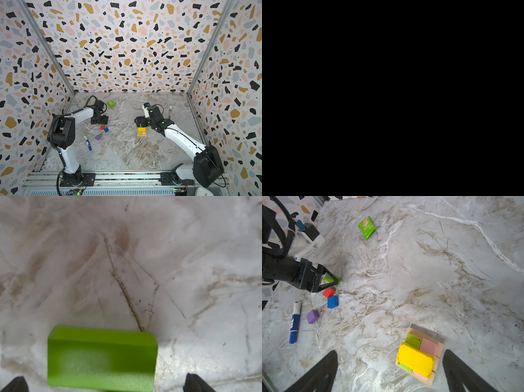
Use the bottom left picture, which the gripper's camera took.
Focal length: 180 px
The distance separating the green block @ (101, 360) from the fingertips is 1.4 centimetres.
